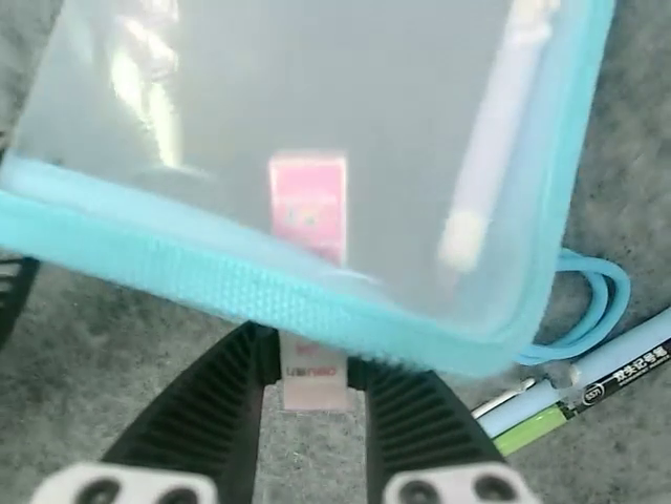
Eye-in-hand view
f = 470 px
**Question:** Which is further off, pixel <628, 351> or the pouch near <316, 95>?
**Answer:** pixel <628, 351>

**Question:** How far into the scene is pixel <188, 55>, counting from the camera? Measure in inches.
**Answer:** 6.8

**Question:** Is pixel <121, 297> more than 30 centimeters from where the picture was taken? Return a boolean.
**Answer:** False

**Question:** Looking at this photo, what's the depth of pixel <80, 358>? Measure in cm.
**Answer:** 21.2

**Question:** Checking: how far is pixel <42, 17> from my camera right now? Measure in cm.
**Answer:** 17.4

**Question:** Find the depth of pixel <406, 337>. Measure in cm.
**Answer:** 10.5

